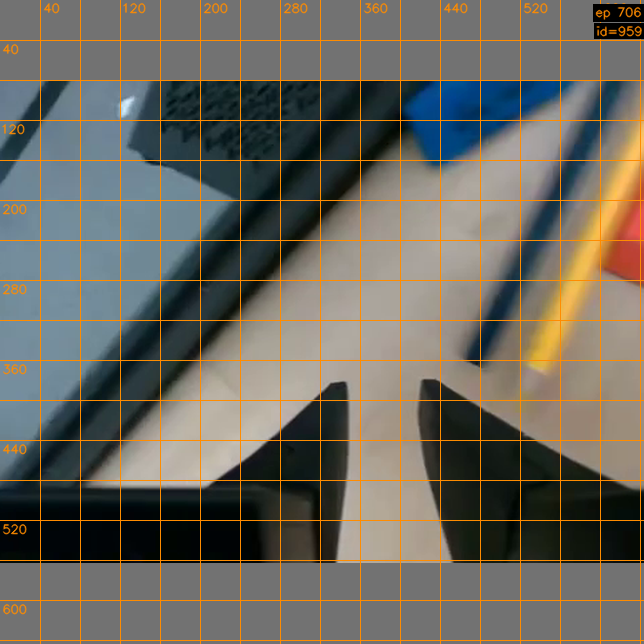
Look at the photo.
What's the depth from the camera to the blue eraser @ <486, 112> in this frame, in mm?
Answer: 122 mm
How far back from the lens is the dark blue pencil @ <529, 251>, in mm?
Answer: 129 mm
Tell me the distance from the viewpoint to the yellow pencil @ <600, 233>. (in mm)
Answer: 117 mm
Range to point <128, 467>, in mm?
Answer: 172 mm
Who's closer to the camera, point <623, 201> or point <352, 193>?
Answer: point <623, 201>
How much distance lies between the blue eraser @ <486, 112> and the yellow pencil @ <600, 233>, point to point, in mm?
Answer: 47 mm
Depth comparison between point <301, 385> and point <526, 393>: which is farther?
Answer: point <301, 385>
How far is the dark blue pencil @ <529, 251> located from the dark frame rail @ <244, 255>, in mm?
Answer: 88 mm
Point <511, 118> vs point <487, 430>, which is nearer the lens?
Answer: point <487, 430>
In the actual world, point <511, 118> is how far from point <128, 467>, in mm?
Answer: 182 mm
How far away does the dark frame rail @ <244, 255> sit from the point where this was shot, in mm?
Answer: 139 mm
